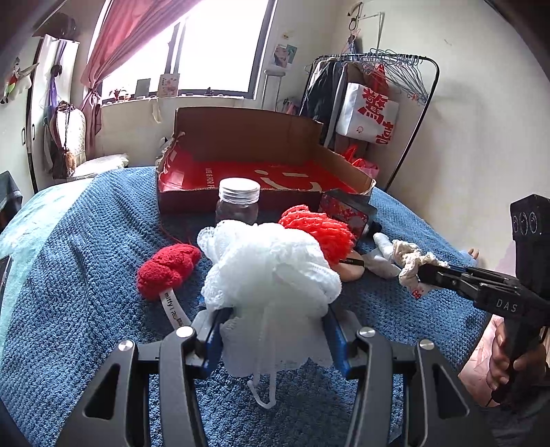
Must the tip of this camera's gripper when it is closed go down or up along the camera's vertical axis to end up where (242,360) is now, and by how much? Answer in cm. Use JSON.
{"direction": "down", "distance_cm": 2.5}

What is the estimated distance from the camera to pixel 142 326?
137 mm

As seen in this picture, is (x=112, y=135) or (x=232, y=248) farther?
(x=112, y=135)

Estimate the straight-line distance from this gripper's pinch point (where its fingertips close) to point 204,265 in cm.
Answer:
10.9

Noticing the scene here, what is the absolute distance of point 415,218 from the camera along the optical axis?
44.8 cm

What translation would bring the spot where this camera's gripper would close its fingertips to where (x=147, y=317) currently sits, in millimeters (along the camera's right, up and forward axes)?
(-107, -31, 15)

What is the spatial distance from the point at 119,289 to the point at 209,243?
5.31 inches

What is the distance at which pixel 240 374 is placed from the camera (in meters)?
0.095

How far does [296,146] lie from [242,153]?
5.66 inches

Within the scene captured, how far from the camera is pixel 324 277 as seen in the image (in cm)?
9.2

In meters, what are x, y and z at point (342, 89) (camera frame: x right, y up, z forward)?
(0.375, 0.837, 0.924)

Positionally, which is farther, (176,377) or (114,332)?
(114,332)

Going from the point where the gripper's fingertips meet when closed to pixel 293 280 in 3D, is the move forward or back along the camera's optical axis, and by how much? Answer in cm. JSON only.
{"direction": "back", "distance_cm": 4.2}

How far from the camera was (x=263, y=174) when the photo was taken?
1.493 ft

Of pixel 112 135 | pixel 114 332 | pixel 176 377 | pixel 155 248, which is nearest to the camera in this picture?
pixel 176 377

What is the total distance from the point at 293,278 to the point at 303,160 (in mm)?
519

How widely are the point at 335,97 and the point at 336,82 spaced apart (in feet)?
0.368

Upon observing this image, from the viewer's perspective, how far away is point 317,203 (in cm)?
32.3

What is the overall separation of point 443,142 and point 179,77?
2033mm

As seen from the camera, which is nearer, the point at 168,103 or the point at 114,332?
the point at 114,332

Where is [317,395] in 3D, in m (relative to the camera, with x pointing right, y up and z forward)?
(0.031, -0.114, 0.120)

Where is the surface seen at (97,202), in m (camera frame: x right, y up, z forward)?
(-0.299, 0.061, 0.257)

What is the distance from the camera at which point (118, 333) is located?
12.4 cm

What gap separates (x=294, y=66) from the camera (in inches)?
57.57

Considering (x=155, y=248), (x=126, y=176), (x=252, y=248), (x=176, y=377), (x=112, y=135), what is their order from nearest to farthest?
1. (x=176, y=377)
2. (x=252, y=248)
3. (x=155, y=248)
4. (x=126, y=176)
5. (x=112, y=135)

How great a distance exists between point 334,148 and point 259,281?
125.5cm

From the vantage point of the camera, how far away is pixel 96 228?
0.213 meters
